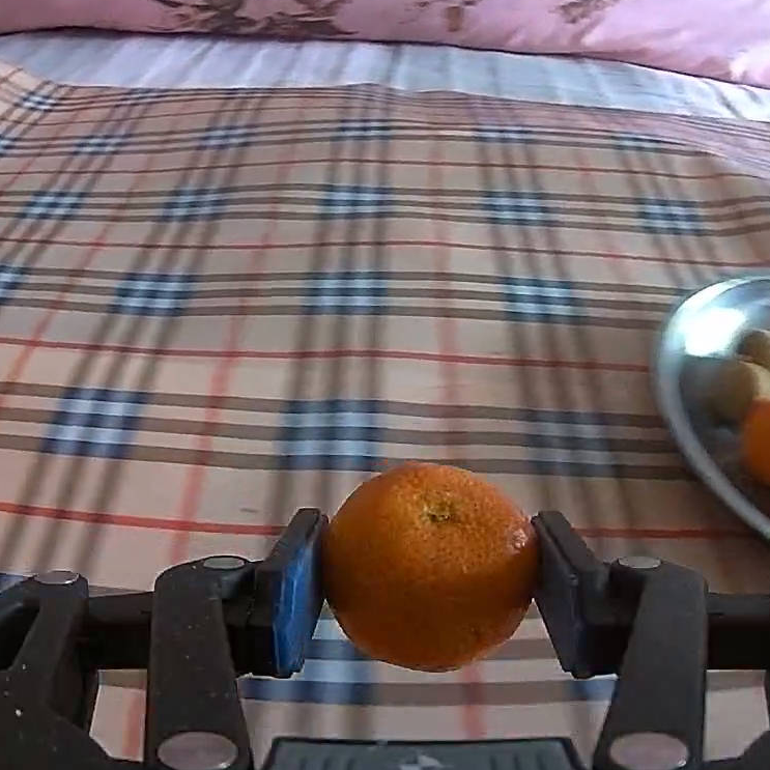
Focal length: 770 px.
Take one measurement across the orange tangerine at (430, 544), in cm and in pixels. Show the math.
True size ≈ 3.7 cm
Edge pixels: (422, 671), (436, 464)
Size in pixels = sqrt((436 - 422)^2 + (671 - 464)^2) = 207 px
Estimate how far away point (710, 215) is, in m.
0.477
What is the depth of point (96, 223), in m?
0.437
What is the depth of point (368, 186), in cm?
47.7
